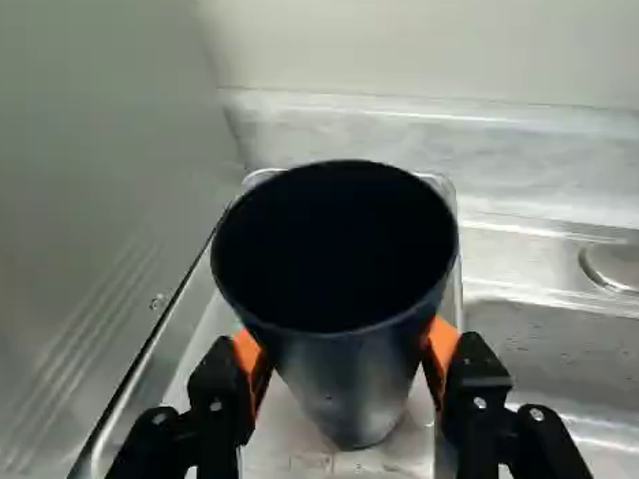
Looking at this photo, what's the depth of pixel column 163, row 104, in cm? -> 25.4 cm
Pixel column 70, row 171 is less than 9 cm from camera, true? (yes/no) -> no
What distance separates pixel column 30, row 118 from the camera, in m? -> 0.171 m
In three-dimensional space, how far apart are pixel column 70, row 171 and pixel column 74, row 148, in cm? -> 1.3 cm
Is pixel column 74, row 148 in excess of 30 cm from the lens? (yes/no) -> no
